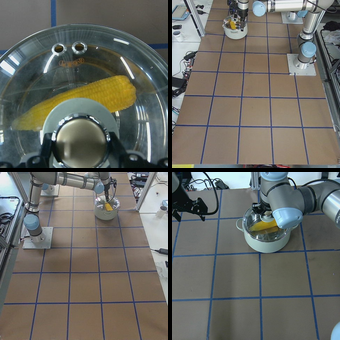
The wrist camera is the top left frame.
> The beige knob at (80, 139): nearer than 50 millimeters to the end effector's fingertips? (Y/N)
Y
